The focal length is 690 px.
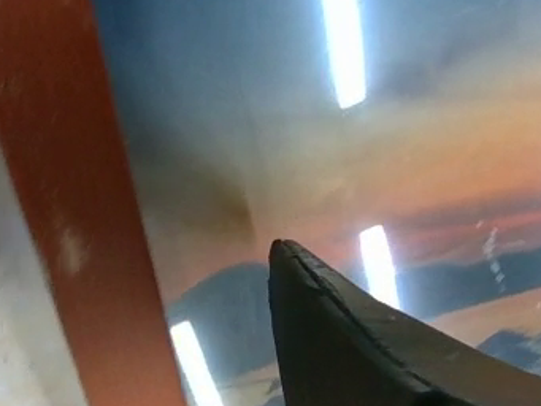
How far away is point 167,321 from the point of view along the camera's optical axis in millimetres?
166

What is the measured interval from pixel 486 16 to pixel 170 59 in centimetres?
6.8

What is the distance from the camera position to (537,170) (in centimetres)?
18.0

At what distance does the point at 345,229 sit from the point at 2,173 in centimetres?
8.1

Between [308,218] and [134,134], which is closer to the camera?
[134,134]

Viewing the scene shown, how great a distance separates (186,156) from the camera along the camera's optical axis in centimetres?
14.6

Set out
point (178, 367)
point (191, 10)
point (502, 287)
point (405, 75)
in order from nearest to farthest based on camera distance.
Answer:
1. point (191, 10)
2. point (405, 75)
3. point (178, 367)
4. point (502, 287)

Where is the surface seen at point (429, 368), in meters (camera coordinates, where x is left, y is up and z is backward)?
(-0.018, -0.019, -0.086)

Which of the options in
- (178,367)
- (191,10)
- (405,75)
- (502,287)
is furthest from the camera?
(502,287)

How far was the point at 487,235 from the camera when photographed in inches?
7.32

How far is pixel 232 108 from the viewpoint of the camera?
0.473 feet

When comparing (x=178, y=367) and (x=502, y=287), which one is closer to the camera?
(x=178, y=367)

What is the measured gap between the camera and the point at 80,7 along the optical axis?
120mm

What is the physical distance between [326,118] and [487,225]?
2.22 inches

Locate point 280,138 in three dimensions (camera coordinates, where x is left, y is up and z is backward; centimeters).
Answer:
(-0.1, 1.4, -15.2)

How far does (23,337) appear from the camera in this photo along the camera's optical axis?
156 millimetres

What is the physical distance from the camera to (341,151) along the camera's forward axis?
0.522 ft

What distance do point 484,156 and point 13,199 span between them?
0.11 m

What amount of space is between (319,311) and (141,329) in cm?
6.6

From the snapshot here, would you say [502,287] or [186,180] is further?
[502,287]

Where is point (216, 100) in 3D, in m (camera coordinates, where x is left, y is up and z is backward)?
(0.012, 0.021, -0.142)

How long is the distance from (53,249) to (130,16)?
0.175 ft

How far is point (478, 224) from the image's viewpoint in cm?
18.3
